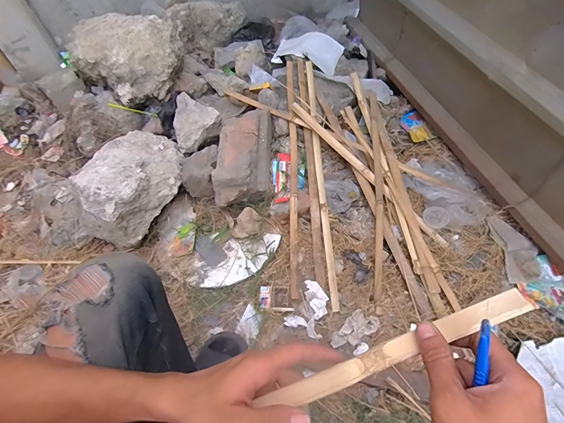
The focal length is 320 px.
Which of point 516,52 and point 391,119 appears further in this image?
point 391,119

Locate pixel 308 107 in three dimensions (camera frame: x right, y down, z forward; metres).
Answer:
(0.093, -0.369, 1.139)

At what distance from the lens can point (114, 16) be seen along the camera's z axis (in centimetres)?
111.1

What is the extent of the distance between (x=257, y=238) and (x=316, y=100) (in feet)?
1.859

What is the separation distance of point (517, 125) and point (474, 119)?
14.1 centimetres

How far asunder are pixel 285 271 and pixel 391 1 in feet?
3.638

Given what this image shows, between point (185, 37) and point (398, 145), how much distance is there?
98.3 cm

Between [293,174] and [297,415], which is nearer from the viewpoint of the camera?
[297,415]

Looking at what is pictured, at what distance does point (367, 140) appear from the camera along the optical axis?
111.6 centimetres

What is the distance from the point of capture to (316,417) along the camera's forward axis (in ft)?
2.316

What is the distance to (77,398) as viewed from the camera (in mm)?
310

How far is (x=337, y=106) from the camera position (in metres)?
1.167

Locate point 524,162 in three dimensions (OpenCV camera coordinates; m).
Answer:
(0.636, -0.128, 0.842)

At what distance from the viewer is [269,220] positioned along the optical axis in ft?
3.141

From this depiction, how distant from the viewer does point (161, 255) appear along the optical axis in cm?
94.5

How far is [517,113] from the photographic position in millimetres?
824

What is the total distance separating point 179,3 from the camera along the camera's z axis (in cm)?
127.0

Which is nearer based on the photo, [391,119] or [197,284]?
[197,284]

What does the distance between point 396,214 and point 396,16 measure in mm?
794

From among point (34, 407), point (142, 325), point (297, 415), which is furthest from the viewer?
point (142, 325)

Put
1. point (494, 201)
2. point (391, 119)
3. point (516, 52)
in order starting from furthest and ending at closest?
point (391, 119) > point (494, 201) > point (516, 52)

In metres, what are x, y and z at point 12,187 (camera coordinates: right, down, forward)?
(-0.892, -0.078, 1.063)

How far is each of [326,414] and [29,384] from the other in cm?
58.8
